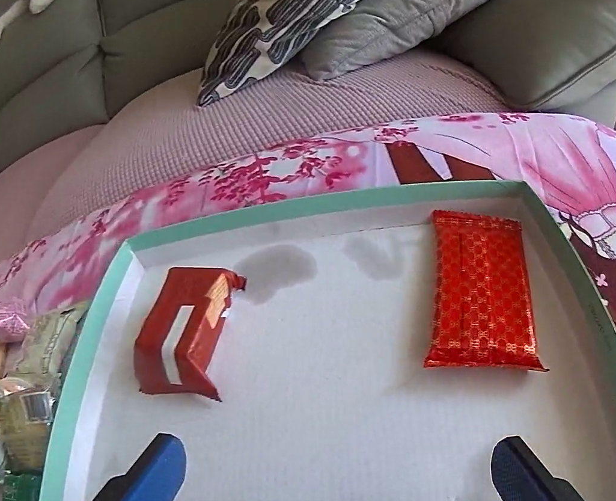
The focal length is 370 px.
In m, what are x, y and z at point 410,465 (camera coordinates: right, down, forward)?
(0.043, 0.090, 0.134)

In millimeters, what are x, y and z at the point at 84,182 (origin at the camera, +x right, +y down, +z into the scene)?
(-315, -112, 453)

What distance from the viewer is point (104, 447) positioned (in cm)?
16.7

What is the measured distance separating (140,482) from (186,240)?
20.2 cm

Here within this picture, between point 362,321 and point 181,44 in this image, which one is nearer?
point 362,321

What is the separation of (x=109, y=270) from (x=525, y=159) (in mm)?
345

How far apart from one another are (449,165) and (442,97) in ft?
0.58

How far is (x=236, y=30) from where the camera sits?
1.477ft

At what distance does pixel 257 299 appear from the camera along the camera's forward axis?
22.1cm

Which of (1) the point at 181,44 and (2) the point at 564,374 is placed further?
(1) the point at 181,44

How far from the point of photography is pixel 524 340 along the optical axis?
0.15 metres

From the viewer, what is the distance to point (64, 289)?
288mm

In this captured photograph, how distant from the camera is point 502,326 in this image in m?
0.16

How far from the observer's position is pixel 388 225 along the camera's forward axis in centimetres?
24.5

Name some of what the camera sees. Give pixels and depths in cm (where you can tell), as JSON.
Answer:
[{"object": "plush toy", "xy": [9, 1]}, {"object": "flat red patterned wafer packet", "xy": [481, 299], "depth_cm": 17.4}, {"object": "teal-rimmed box lid", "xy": [612, 355], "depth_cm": 12.7}, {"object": "folded red snack pack", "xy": [182, 335], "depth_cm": 18.0}]

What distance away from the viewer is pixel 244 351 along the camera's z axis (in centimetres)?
19.5

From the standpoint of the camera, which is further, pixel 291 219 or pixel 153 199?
pixel 153 199

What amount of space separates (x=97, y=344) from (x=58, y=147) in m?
0.81
